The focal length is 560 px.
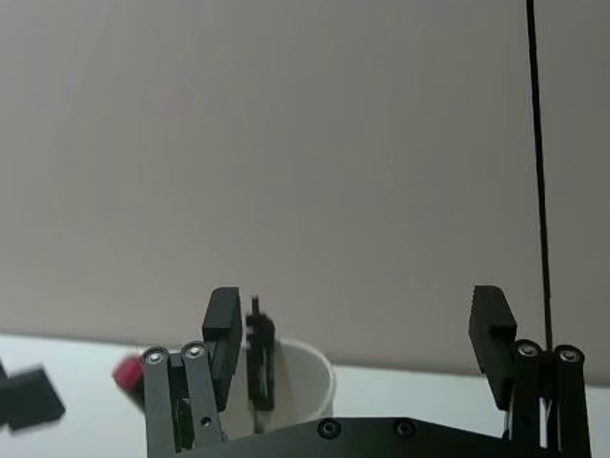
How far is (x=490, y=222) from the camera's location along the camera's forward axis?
0.386 metres

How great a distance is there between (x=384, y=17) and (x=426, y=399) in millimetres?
273

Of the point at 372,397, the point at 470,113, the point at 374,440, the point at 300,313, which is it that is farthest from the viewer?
the point at 300,313

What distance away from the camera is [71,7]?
0.444 metres

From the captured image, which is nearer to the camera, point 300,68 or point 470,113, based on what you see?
point 470,113

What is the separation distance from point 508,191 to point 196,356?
28.5cm

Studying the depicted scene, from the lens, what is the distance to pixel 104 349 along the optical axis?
0.561m

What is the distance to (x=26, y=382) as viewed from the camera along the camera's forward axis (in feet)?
0.611

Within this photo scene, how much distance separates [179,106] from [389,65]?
17.5 centimetres

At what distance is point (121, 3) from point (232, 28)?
0.327ft

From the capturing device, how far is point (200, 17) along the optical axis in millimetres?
405

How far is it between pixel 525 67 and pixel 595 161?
0.246 ft

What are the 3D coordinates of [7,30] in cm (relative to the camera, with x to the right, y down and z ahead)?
(-26.0, -17.4, 47.7)

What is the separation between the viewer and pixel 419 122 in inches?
14.80

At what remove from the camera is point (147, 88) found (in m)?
0.447

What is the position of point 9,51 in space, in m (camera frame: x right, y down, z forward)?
(-0.262, -0.157, 0.486)

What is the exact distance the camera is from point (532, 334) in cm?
40.7

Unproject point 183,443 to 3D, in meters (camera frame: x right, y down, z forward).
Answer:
(-0.029, 0.050, 0.136)

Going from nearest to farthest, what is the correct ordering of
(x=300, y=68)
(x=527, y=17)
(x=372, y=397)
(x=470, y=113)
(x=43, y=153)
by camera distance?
(x=527, y=17) → (x=470, y=113) → (x=300, y=68) → (x=372, y=397) → (x=43, y=153)

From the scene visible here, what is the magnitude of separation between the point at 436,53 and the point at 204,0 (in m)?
0.175

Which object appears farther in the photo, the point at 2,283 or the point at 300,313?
the point at 2,283

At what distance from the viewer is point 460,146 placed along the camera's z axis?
37.2 cm

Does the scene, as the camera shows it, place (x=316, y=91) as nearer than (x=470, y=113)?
No
